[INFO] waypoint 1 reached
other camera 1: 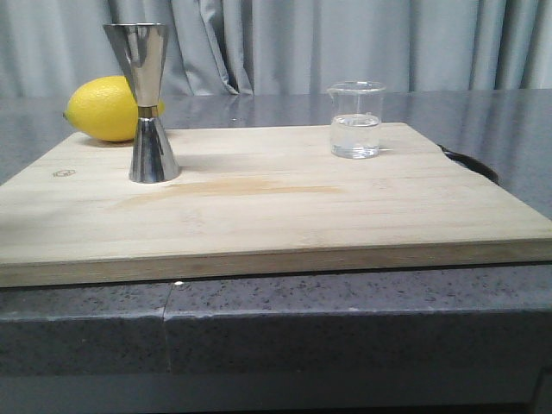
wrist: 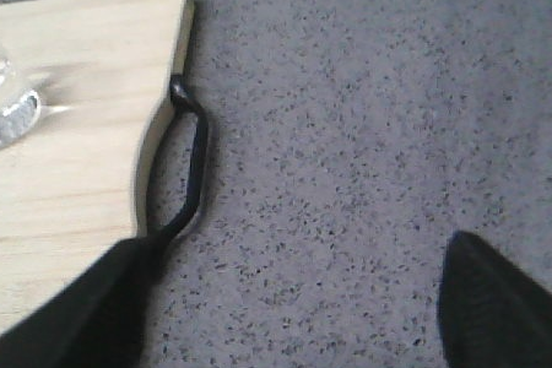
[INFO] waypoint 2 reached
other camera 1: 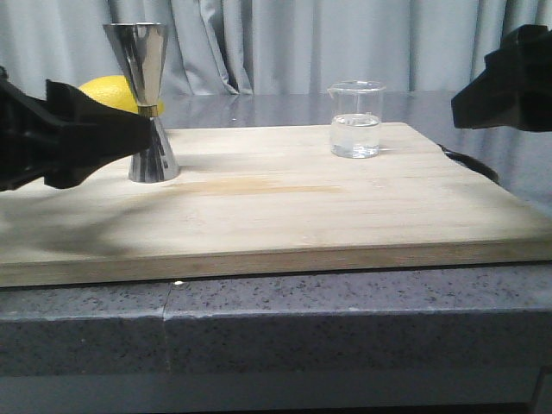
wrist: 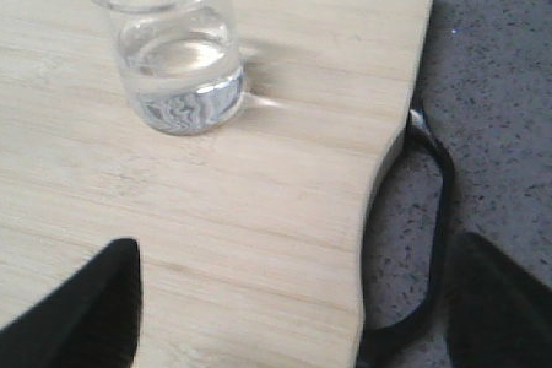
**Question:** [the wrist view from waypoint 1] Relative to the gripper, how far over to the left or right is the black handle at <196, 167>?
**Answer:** 4.6 centimetres left

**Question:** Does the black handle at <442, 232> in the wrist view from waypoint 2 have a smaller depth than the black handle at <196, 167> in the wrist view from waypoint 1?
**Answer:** yes

